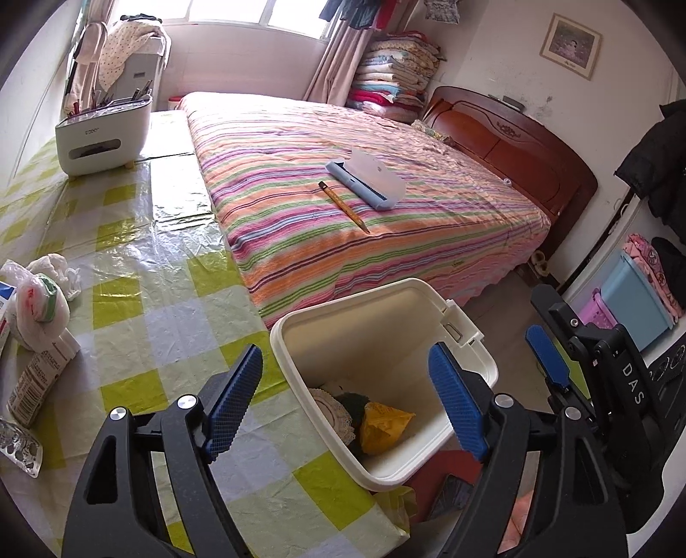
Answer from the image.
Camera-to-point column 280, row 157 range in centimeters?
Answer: 50.4 cm.
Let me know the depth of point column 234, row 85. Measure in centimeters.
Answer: 188.3 cm.
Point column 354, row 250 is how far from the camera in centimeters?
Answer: 35.8 cm.
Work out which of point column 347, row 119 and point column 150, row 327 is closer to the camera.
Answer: Point column 150, row 327.
